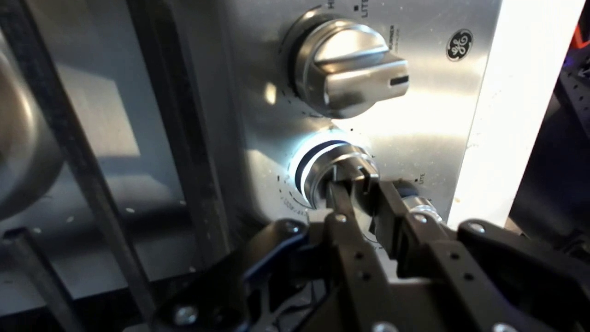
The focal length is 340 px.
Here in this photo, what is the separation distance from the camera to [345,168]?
0.557 feet

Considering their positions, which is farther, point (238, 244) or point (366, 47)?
point (238, 244)

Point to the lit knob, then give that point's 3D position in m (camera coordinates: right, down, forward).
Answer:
(338, 162), at (0.021, -0.003, 0.174)

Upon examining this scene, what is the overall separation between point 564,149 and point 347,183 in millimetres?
499

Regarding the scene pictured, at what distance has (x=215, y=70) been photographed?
0.509 feet

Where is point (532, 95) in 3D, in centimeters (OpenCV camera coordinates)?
(16.0, -4.9, 23.1)

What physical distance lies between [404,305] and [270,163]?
114 millimetres

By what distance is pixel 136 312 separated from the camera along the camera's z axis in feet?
0.710

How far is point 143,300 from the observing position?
0.554 ft

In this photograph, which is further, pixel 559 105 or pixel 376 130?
pixel 559 105

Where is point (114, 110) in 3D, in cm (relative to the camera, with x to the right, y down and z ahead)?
(-10.2, -3.2, 18.9)

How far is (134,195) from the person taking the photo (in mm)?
223

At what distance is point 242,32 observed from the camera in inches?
5.83

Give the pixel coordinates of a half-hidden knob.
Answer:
(421, 205)

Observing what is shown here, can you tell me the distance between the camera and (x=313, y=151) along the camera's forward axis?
0.184 metres

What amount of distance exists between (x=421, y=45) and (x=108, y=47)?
0.160m

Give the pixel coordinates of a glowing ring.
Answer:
[306,172]

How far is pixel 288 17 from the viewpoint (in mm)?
150

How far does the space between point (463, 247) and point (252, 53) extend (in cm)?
11.5

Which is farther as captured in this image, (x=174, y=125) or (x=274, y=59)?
(x=274, y=59)

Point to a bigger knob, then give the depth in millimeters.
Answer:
(347, 69), 133 millimeters
